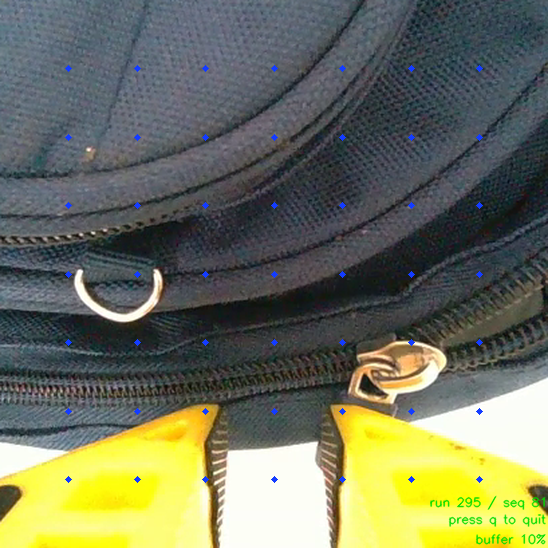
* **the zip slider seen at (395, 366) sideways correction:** 2.1cm right
